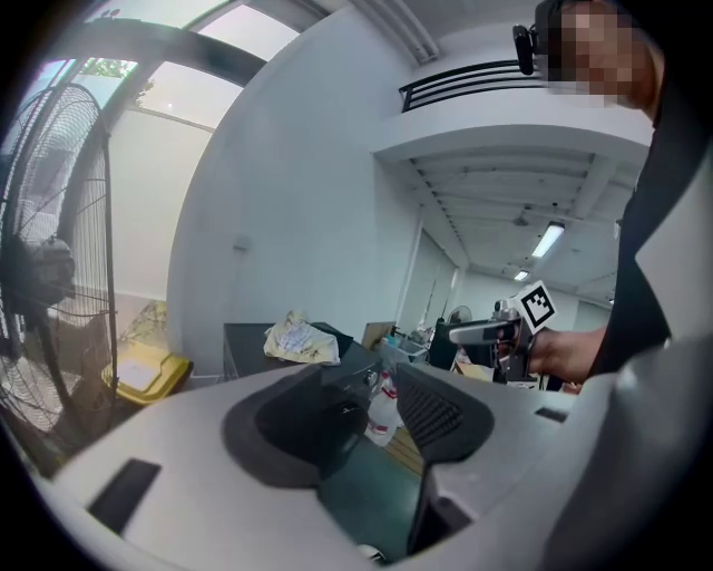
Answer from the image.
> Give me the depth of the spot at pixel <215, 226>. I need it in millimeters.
722
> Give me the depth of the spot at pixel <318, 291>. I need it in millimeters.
1293
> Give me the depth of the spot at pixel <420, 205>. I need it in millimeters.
2221
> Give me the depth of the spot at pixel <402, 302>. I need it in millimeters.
2265
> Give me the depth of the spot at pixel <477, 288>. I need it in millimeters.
4694
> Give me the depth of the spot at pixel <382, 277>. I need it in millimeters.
1880
